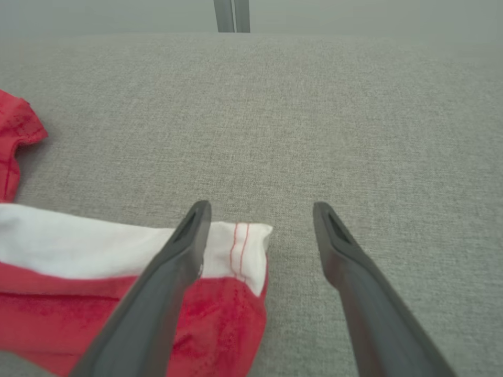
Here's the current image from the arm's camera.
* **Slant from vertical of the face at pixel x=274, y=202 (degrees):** 90
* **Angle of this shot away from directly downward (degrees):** 36
